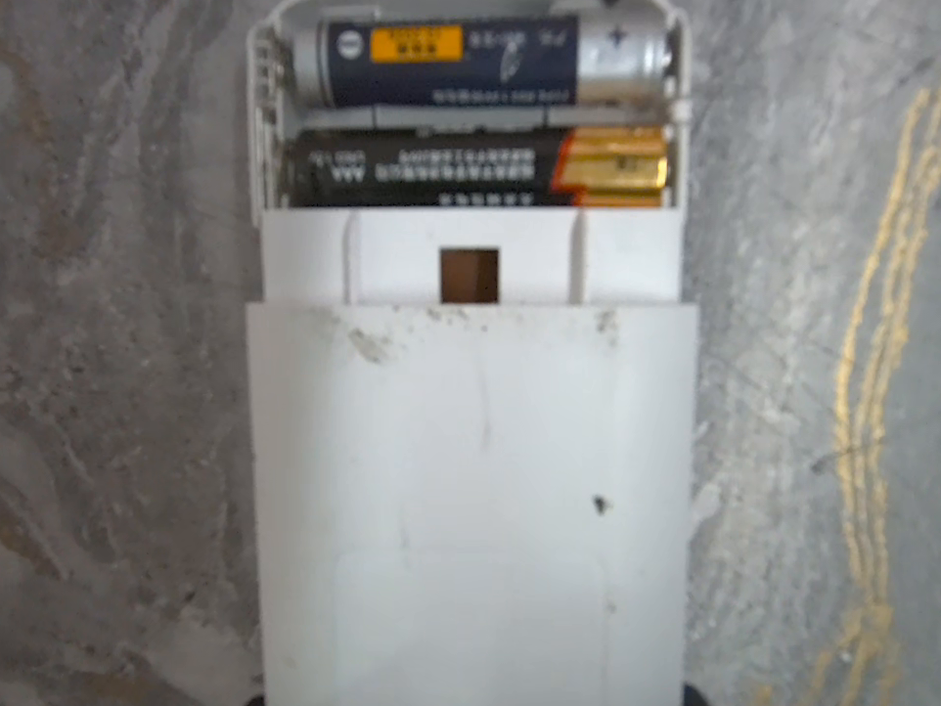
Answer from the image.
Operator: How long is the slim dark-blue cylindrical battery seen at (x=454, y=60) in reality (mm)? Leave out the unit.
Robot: 45
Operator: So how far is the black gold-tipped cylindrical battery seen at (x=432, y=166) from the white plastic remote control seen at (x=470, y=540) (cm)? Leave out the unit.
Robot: 4.1
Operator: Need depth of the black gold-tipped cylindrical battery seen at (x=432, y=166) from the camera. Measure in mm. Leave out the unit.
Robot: 78
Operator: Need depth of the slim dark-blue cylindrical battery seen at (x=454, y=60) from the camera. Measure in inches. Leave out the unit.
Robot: 3.0
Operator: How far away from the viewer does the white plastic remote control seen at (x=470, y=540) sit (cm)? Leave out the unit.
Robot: 7.7
